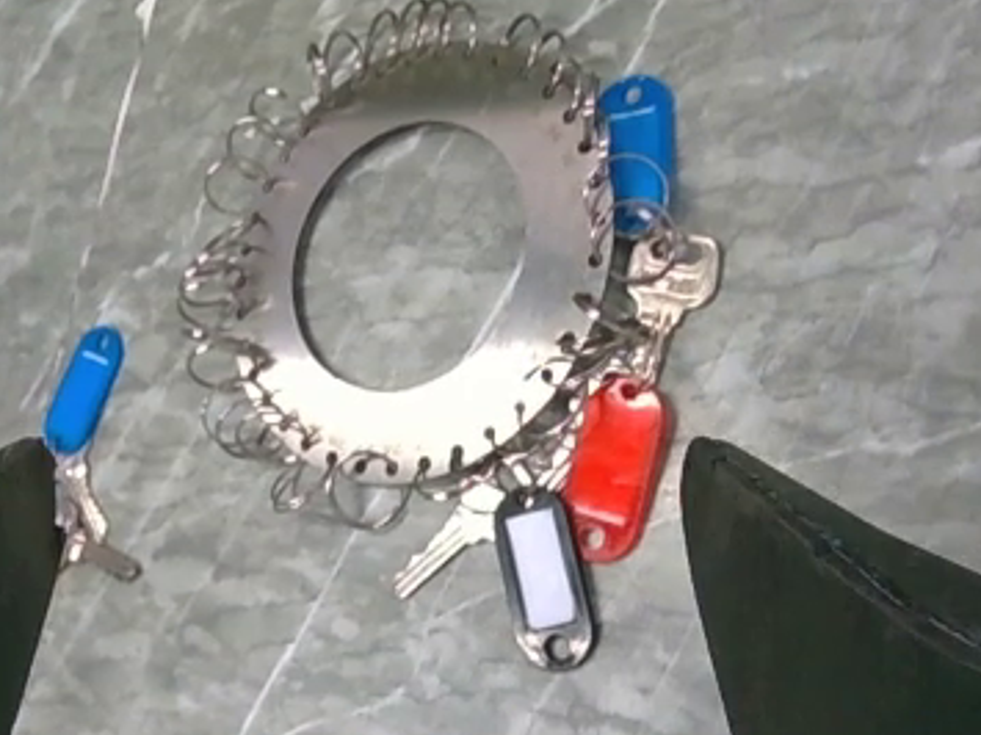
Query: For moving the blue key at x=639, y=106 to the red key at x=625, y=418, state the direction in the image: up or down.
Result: down
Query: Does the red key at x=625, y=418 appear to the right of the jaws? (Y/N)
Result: Y
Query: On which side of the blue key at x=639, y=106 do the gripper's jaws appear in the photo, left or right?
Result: left
